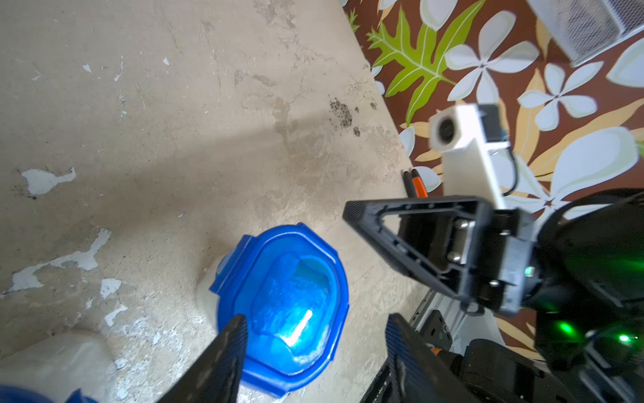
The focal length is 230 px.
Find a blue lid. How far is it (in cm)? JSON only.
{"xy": [280, 281], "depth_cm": 13.3}
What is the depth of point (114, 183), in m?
0.214
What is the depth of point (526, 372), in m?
0.275
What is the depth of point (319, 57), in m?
0.429
